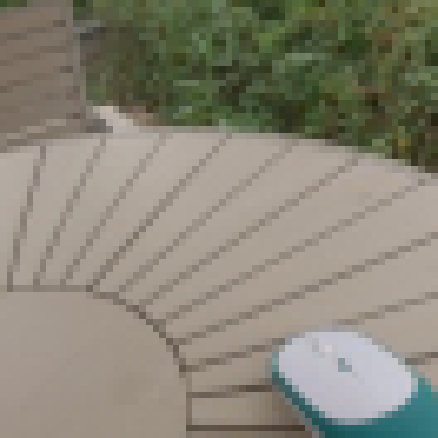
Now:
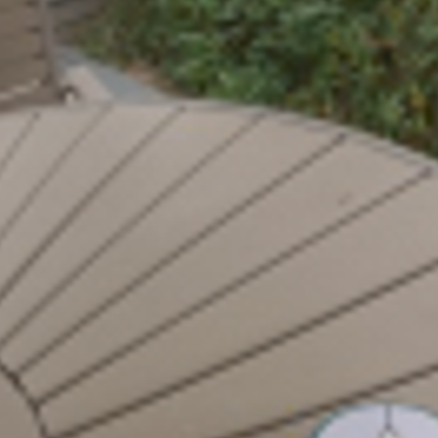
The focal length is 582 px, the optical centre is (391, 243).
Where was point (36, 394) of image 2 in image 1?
[156, 318]
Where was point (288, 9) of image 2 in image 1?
[281, 57]
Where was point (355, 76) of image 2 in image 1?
[342, 122]
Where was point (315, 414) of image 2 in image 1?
[358, 321]
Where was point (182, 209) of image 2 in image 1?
[246, 205]
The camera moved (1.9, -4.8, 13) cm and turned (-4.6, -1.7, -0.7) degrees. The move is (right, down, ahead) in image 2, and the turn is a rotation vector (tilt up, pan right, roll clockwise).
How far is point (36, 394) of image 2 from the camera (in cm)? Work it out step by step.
Match in image 1: (156, 318)
Lens distortion: too large to triangulate
Depth ≈ 20.9 cm
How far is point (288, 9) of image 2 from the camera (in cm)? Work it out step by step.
Match in image 1: (281, 57)
Lens distortion: too large to triangulate
Depth ≈ 201.5 cm
